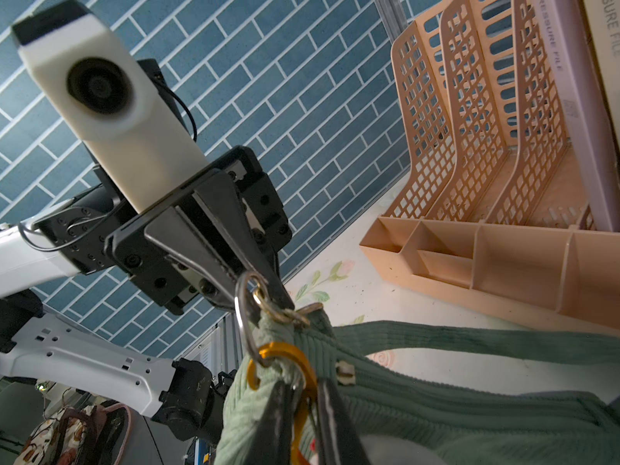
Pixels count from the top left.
Tell me the distance from the viewpoint to the spot at <336, 254>. In mm, please. Tell me briefly.
Answer: Its depth is about 625 mm.
Estimate depth: the spot at <36, 114>. In mm, please. Tell me briefly.
Answer: About 454 mm.
Which one's nearer, the spot at <60, 227> or the spot at <283, 76>? Tell me briefly.
Answer: The spot at <60, 227> is in front.
What is the range offset of the spot at <183, 190> behind the spot at <320, 368>? In mm, please. Tell me briefly.
Answer: About 23 mm further away.
